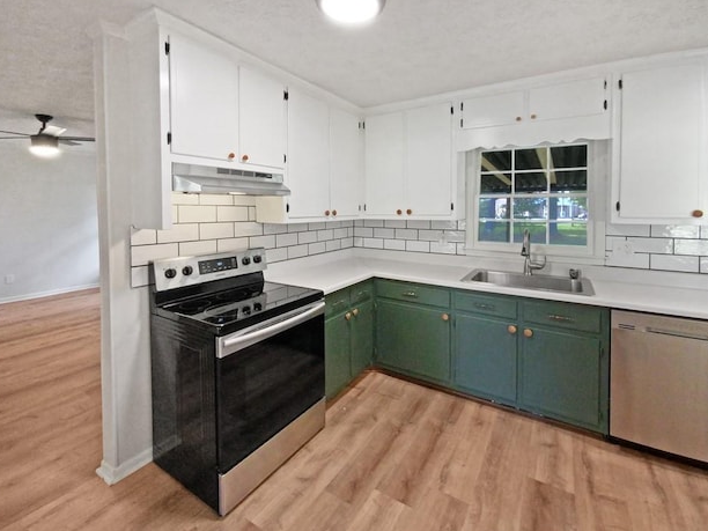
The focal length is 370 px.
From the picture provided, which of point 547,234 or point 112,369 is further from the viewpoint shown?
point 547,234

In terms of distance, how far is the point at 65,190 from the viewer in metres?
6.35

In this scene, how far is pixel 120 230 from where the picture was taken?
196 cm

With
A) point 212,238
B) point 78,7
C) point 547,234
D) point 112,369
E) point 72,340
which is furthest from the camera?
point 72,340

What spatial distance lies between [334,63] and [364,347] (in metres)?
2.09

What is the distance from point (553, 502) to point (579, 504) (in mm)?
117

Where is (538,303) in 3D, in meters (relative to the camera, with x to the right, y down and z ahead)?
(1.21, 0.25, 2.45)

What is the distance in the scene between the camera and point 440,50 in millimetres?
2168

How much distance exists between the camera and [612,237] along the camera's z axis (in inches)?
106

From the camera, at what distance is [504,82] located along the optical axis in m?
2.72

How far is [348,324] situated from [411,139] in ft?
5.43

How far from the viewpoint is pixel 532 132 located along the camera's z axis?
269 cm

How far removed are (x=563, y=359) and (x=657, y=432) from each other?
0.59 meters

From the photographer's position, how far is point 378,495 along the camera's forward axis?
1917 millimetres

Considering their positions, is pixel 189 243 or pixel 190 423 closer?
pixel 190 423

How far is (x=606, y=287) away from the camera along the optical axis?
2.51 metres

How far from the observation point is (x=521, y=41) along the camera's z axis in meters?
2.06

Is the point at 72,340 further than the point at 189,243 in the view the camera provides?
Yes

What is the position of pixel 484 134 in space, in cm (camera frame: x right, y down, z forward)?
(100, -101, 287)

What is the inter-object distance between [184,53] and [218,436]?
1.87 meters

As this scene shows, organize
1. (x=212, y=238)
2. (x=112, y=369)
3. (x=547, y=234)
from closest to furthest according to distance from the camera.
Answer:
(x=112, y=369) < (x=212, y=238) < (x=547, y=234)

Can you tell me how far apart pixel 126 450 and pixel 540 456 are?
2.37 meters

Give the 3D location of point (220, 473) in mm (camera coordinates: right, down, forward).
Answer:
(-636, 990, 1782)
